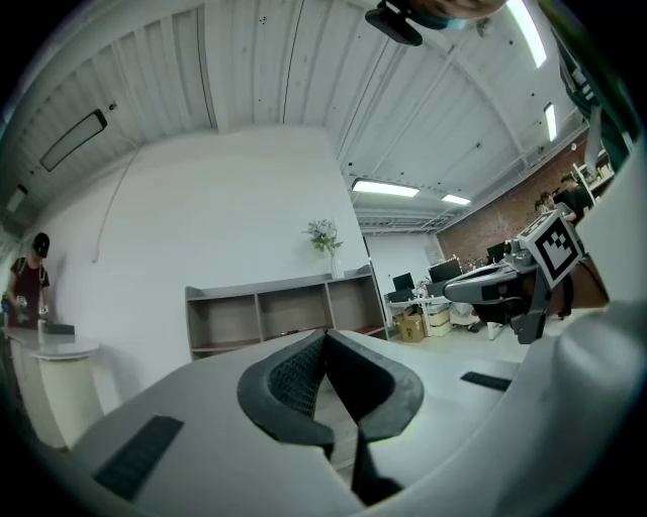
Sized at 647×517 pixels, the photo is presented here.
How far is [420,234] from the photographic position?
16.702 ft

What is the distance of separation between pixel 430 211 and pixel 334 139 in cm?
403.1

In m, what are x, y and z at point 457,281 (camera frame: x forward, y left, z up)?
(0.183, -0.201, -0.036)

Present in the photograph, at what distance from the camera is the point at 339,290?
0.82 metres

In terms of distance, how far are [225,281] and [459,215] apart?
6.66 metres

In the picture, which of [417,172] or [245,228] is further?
[417,172]

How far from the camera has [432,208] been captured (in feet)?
12.67

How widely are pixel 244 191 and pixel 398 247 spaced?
4.76 metres

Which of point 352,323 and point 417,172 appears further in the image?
point 417,172

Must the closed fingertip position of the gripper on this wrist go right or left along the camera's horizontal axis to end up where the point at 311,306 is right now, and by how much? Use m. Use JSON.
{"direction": "left", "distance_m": 0.063}

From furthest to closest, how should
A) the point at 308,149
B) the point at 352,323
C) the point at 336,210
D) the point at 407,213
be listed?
the point at 407,213
the point at 308,149
the point at 336,210
the point at 352,323

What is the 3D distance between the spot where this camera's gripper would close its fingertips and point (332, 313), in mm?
569

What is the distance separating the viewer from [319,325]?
0.73m

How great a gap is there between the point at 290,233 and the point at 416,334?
9.992ft

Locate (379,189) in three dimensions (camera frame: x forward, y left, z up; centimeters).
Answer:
(202.3, -82.3, 98.9)

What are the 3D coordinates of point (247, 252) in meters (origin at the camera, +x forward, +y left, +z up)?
(0.764, 0.402, 0.024)

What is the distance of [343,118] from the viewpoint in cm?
135.3

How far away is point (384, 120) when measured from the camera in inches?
55.22

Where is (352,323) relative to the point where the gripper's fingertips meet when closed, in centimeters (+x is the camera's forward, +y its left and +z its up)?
(66.6, -15.2, -30.5)

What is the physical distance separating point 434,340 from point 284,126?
3.79 meters

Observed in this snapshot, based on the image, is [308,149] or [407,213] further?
[407,213]

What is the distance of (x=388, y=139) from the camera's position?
1.69 m

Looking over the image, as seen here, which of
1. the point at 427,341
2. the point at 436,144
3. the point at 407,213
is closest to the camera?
the point at 436,144

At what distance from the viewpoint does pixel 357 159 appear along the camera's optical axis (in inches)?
78.16

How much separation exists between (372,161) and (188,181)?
2326 millimetres

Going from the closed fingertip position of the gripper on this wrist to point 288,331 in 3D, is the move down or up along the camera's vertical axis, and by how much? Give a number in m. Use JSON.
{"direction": "down", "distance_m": 0.309}

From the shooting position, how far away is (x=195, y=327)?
0.51 metres
